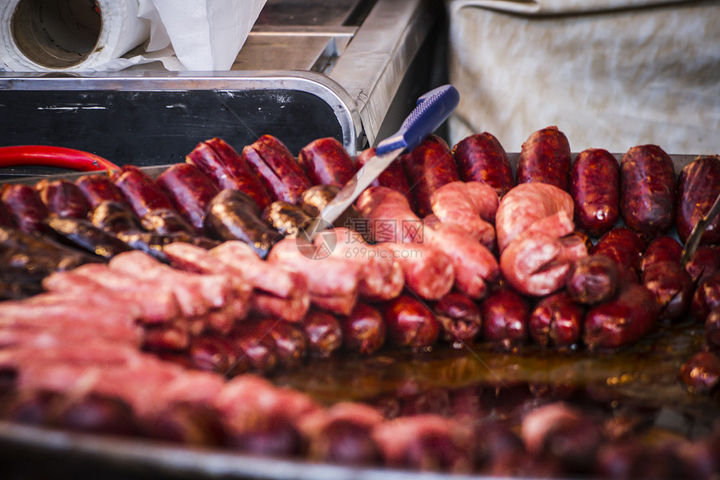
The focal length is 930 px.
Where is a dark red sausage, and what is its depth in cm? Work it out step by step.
Pixel: (647, 190)
Endpoints: (645, 145), (650, 237)
Size in pixels = sqrt((650 - 645)^2 + (237 - 145)^2) = 92 px
Actual size: about 9.5 cm
Depth = focal length * actual size / size in pixels = 930 * 9.5 / 92 = 96.0 cm
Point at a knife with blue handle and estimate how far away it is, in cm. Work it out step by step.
Pixel: (389, 152)
Endpoints: (306, 237), (455, 88)
Size in pixels = sqrt((455 - 306)^2 + (237 - 88)^2) = 211 px
Actual size: about 20.8 cm
Depth = focal length * actual size / size in pixels = 930 * 20.8 / 211 = 91.7 cm
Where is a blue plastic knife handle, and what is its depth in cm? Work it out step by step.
Pixel: (422, 120)
Endpoints: (376, 154), (456, 89)
Size in pixels = sqrt((456 - 376)^2 + (154 - 89)^2) = 103 px
Actual size: about 10.6 cm
Depth = focal length * actual size / size in pixels = 930 * 10.6 / 103 = 95.7 cm
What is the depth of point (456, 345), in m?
0.814
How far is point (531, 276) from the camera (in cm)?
83.8
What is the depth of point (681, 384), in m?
0.748
